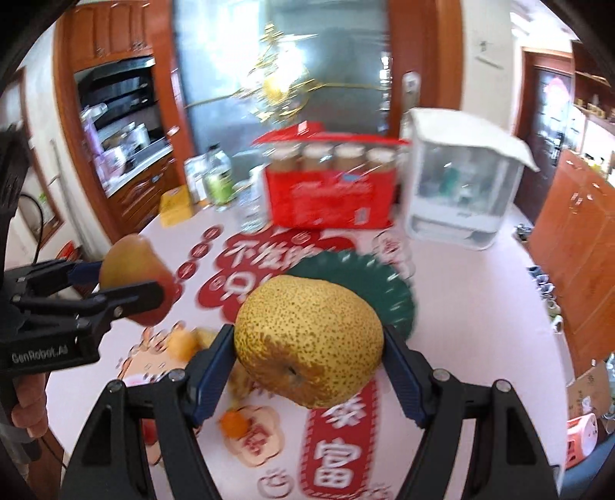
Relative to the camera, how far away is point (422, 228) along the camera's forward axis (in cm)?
49.9

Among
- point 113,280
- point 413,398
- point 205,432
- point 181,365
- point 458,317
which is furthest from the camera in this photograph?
point 458,317

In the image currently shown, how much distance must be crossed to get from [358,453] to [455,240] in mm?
493

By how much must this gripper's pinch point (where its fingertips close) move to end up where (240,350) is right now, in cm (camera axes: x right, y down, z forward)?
(-3.0, 0.0, -3.6)

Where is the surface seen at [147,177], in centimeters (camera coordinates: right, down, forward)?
(-111.9, -60.7, 126.6)

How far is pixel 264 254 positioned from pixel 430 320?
1.177 feet

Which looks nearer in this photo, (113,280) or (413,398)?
(413,398)

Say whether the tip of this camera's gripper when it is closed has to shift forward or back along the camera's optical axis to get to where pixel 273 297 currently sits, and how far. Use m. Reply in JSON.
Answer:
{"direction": "back", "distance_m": 0.032}

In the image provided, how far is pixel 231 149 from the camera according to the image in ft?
2.094

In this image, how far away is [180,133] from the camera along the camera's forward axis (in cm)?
58.5

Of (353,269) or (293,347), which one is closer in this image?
(293,347)

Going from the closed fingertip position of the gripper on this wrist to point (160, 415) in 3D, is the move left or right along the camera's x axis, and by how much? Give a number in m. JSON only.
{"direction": "left", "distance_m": 0.046}

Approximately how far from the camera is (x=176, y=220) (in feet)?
2.038

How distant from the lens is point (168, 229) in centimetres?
61.2

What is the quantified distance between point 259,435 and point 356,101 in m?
0.716

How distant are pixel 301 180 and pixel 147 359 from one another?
46.1 cm

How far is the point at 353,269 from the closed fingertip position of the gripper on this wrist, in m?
0.325

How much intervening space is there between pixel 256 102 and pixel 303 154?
27.1 cm

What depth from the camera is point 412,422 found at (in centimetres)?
24.9

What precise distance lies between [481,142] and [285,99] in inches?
19.01

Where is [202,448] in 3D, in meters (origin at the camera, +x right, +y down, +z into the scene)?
(-0.150, 0.259, 0.230)

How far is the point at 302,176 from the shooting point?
1.488ft

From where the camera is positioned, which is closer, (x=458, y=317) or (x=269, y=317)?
(x=269, y=317)

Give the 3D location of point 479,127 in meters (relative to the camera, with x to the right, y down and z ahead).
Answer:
(0.339, -0.271, 0.312)

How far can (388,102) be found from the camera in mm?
466

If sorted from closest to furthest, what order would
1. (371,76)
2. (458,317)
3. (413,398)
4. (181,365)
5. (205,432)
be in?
1. (413,398)
2. (205,432)
3. (181,365)
4. (458,317)
5. (371,76)

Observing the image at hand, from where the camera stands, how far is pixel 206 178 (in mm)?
596
